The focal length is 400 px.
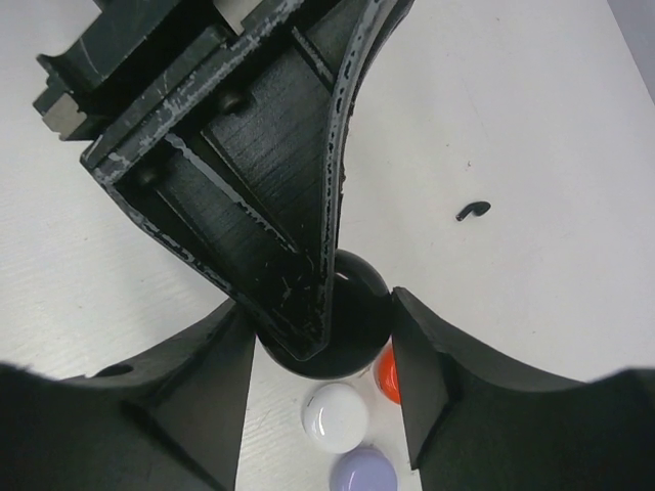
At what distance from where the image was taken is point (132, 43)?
89 mm

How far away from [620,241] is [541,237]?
10.7 cm

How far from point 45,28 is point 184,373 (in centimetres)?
33.7

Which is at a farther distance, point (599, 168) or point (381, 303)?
point (599, 168)

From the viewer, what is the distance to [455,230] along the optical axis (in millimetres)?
366

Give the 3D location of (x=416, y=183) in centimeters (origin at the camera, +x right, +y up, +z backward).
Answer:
(7.9, 5.9, -36.1)

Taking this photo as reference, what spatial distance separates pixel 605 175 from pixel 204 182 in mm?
472

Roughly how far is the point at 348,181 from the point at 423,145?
0.281 ft

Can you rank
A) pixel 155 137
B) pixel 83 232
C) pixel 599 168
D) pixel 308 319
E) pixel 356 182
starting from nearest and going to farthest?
pixel 155 137 → pixel 308 319 → pixel 83 232 → pixel 356 182 → pixel 599 168

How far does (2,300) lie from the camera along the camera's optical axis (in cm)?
25.7

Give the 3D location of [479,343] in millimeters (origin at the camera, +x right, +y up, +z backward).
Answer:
(35, -22, -92)

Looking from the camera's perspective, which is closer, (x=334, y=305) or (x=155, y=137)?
(x=155, y=137)

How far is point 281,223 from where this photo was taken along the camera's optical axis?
11.6cm

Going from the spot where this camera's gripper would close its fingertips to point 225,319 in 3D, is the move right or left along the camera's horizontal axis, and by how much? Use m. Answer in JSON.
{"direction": "left", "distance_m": 0.026}

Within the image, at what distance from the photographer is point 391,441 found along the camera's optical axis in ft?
1.04

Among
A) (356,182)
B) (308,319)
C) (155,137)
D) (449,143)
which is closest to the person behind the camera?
(155,137)

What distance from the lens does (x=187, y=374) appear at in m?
0.07

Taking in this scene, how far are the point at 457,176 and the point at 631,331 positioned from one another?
0.25 meters

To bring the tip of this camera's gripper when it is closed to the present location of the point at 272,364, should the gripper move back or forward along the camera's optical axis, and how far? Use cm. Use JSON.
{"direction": "forward", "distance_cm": 15.1}

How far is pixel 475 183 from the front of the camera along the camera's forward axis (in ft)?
1.25

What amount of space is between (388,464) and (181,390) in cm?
27.6

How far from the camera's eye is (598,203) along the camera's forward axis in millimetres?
424

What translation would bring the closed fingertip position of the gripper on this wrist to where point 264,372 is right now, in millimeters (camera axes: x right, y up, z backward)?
(-47, -75, -148)

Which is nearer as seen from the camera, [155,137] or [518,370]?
[518,370]

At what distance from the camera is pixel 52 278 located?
0.874 ft

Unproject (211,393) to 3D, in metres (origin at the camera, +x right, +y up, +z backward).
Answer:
(-0.026, -0.032, -0.088)

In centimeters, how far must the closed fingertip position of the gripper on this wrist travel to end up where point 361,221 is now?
19.7
